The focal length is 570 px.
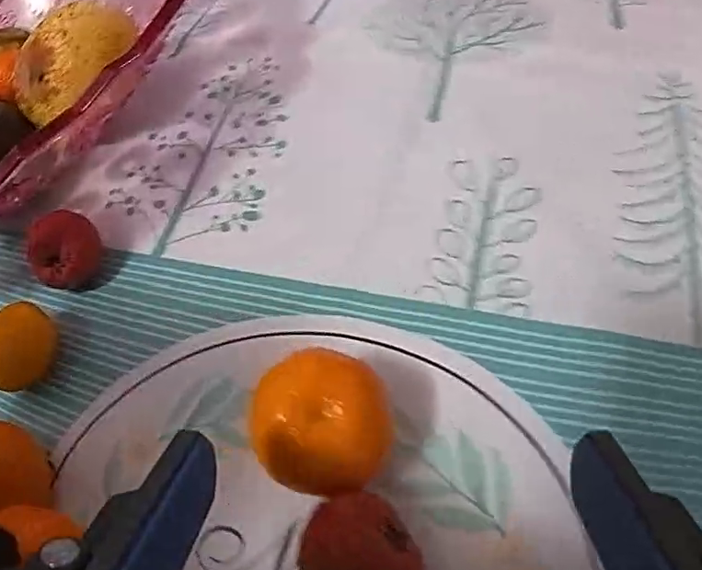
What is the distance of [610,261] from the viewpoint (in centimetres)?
18.6

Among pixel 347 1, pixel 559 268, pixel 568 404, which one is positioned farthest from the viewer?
pixel 347 1

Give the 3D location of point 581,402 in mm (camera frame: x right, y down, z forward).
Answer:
(72, 37, 163)

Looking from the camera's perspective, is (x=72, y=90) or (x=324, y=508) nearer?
(x=324, y=508)

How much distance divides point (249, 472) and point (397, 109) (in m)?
0.165

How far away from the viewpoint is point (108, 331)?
21.0 centimetres

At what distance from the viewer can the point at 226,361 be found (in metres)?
0.193

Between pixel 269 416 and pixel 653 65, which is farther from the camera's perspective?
pixel 653 65

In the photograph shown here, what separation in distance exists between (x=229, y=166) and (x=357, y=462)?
0.503 ft

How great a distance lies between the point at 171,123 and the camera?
10.67 inches

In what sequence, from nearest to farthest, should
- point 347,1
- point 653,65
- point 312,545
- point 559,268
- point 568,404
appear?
point 312,545
point 568,404
point 559,268
point 653,65
point 347,1

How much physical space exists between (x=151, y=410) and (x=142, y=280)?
0.057 metres

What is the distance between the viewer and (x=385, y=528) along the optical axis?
0.133 meters

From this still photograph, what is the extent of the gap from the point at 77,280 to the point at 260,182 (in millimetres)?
88

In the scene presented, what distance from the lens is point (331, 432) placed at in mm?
141

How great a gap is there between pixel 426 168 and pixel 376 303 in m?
0.064

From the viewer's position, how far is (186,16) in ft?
1.092

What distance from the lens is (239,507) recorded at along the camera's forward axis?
16.5 centimetres

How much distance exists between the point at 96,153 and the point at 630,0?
31.1 centimetres

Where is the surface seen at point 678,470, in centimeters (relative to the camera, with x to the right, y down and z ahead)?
(9.9, 5.7, 14.4)

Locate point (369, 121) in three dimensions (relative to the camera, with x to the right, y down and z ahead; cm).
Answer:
(0.8, -7.2, 24.3)

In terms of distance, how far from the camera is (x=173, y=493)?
0.095 meters
